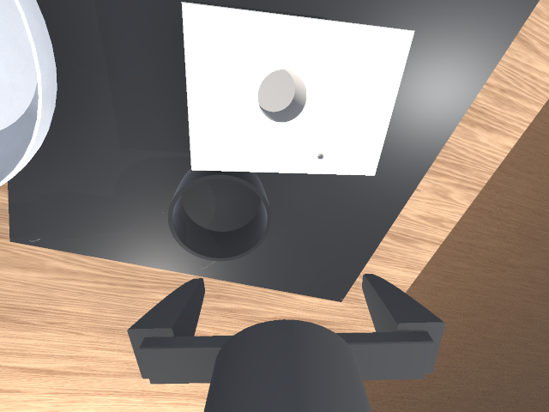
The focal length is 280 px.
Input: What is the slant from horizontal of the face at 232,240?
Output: around 88°
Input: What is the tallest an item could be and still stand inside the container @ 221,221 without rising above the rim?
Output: around 39 millimeters
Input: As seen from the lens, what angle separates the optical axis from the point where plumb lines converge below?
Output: around 30°
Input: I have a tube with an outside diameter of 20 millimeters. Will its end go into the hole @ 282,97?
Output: yes
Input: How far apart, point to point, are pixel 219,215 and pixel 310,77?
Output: around 147 millimeters
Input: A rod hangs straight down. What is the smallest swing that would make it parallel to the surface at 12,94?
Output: around 90°
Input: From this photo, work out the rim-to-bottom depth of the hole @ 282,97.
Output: around 37 millimeters
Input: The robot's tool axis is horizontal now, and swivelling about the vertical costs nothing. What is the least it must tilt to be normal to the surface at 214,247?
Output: around 1°
